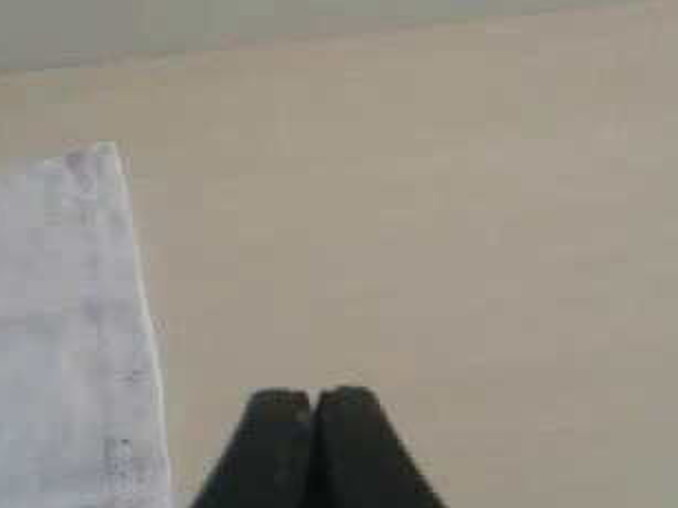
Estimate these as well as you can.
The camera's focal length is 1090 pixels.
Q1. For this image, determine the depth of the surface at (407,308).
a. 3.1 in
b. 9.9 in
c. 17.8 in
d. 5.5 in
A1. c.

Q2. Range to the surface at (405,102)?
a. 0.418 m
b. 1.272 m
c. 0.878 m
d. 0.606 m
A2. d.

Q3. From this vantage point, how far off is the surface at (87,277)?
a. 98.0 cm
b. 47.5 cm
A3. b.

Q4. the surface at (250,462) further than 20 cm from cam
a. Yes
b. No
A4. b.

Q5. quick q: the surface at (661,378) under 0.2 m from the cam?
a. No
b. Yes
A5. a.

